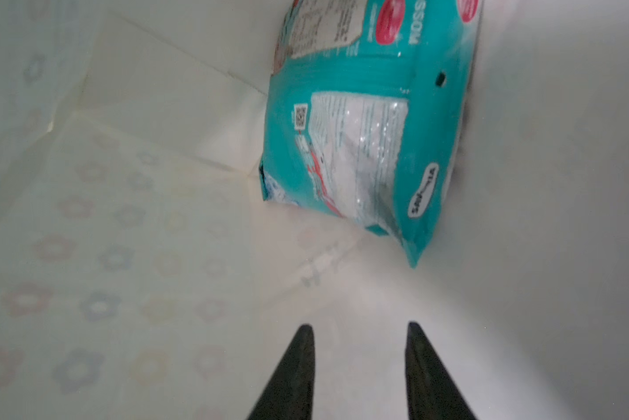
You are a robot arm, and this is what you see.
how far sideways is the teal packet from the tool tip
Answer: Right 1.1 cm
Determine if the end effector, advanced 5 cm along its pointing direction, would still be short of the teal packet.
Answer: Yes
Please report the up or down distance, in the wrist camera image, between the gripper's pointing line and the teal packet.
Answer: Up 7.4 cm
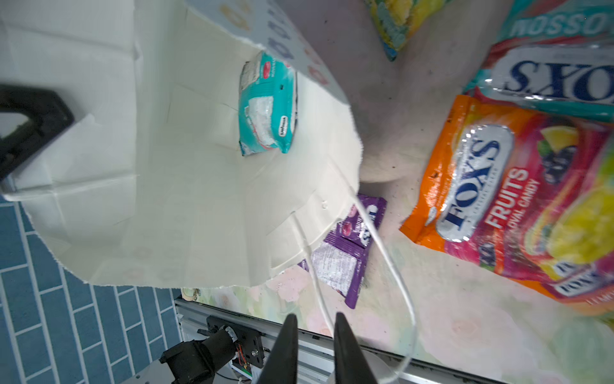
how far sideways is the teal packet at (267, 84) from the tool tip
Answer: Left 5.2 cm
Determine if the end effector, advanced 60 cm along its pointing direction, would still be short of the teal packet at (267, 84).
Answer: No
Please report the up or down distance, in the wrist camera image, between the gripper's pointing line and the teal packet at (267, 84).
Answer: Up 8.7 cm
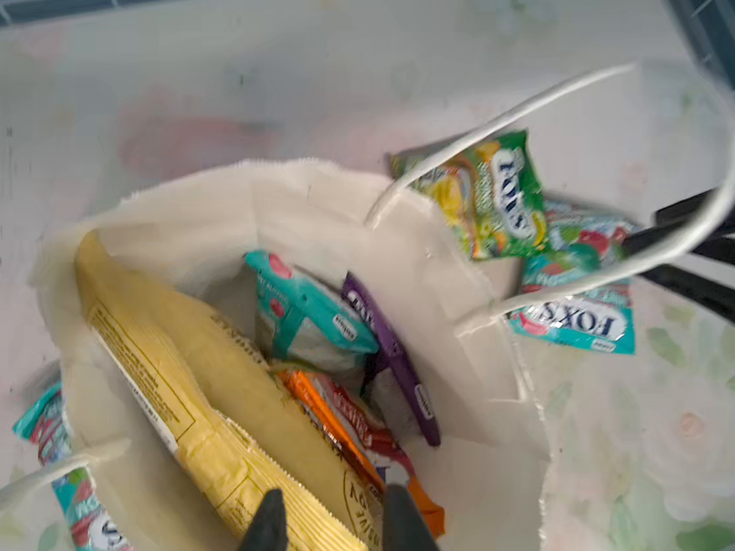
how far sideways is the teal packet at (311, 331) from the tool tip
Answer: Left 1.3 cm
Determine if the end effector, advanced 10 cm along its pointing direction, would still be short of the purple packet at (390, 358).
Answer: Yes
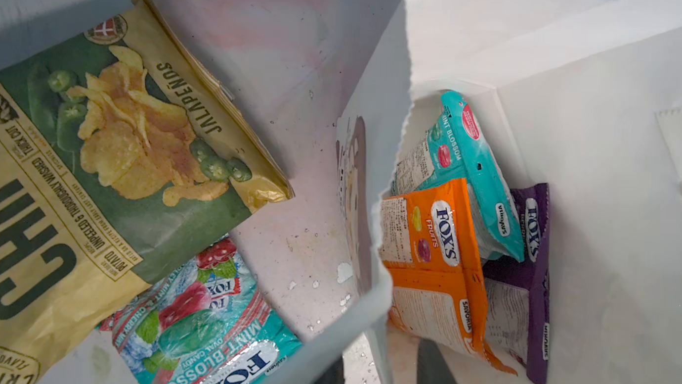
how far sideways is the teal packet at (201, 337) from the tool tip
Answer: Left 15.1 cm
Determine if the end effector, advanced 10 cm along its pointing direction, would still be short of the chips bag at (93, 162).
Answer: Yes
